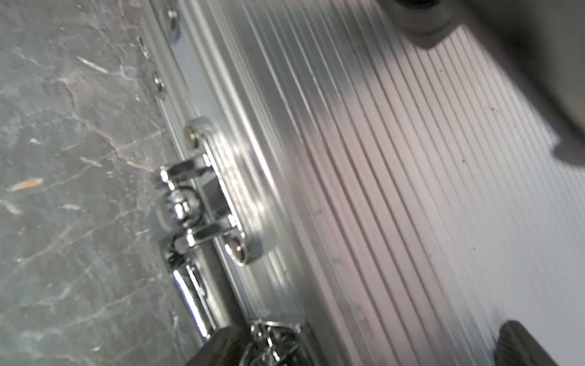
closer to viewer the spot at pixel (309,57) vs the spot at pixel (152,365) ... the spot at pixel (309,57)
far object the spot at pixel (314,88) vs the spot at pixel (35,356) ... the spot at pixel (35,356)
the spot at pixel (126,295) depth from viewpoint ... 121 mm
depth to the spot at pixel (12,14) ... 125 mm
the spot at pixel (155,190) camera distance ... 129 mm
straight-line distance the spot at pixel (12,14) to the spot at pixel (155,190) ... 64 mm
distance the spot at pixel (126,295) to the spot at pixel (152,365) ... 20 mm
